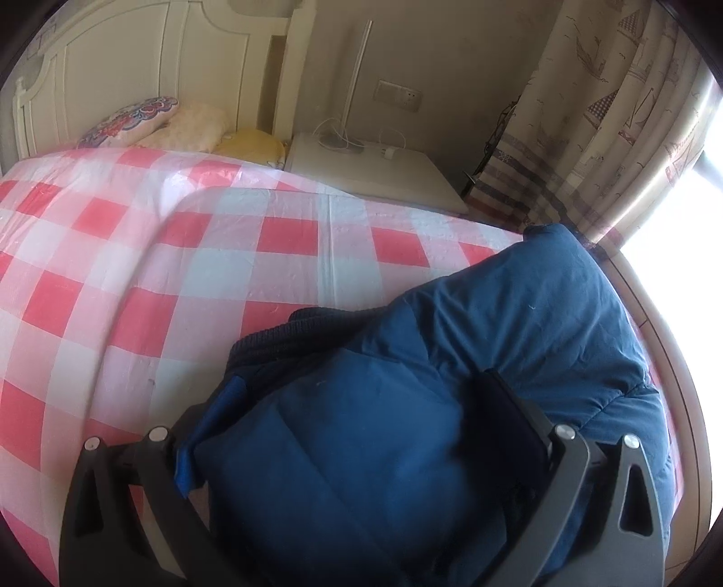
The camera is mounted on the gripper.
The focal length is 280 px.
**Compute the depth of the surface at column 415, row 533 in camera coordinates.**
I'd estimate 6.1 centimetres.

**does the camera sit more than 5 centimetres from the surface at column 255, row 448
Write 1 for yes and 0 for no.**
1

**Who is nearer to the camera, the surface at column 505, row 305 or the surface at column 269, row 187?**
The nearer one is the surface at column 505, row 305.

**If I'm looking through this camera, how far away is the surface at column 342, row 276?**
I'd say 23.5 centimetres.

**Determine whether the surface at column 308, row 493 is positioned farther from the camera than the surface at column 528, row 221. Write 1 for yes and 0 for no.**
0

